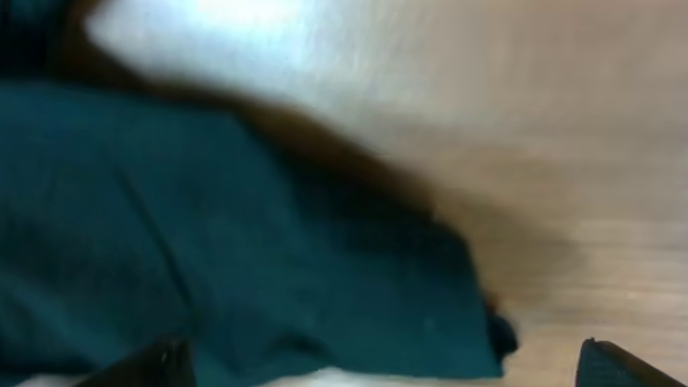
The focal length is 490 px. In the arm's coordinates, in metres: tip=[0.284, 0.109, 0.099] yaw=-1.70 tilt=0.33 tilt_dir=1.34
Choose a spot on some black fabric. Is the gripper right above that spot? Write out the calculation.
Black fabric: at (123, 224)
Where the gripper would land: (478, 166)
Error right in the picture ~ -0.178 m
Error up in the picture ~ -0.047 m
Picture right, in the arm's axes = (cos(yaw), sin(yaw)) = (cos(-1.70), sin(-1.70)) = (-0.129, -0.992)
Picture up, in the arm's axes = (-sin(yaw), cos(yaw)) = (0.992, -0.129)
Move = error right * picture right + error up * picture up = -0.178 * (-0.129, -0.992) + (-0.047) * (0.992, -0.129) = (-0.024, 0.183) m
New position = tip + move = (0.284, 0.109) + (-0.024, 0.183) = (0.260, 0.292) m
Length of the move = sqrt((-0.024)**2 + 0.183**2) = 0.185 m
Lined up (within 0.02 m)? 0.185 >= 0.02, so no
